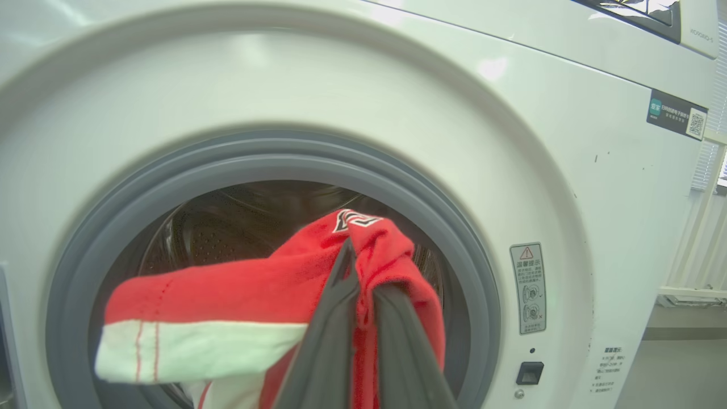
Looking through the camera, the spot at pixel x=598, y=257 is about 184 millimetres away.
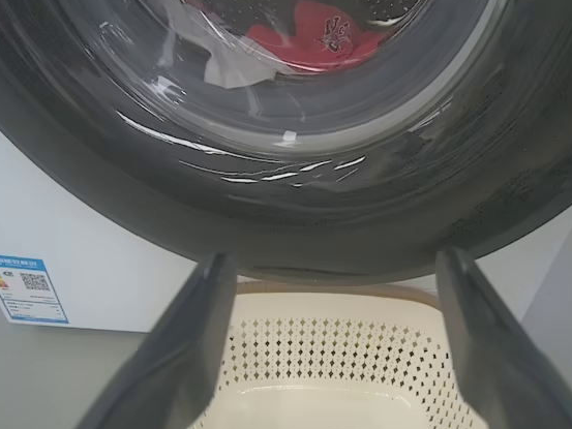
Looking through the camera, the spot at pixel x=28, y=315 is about 580 millimetres away.
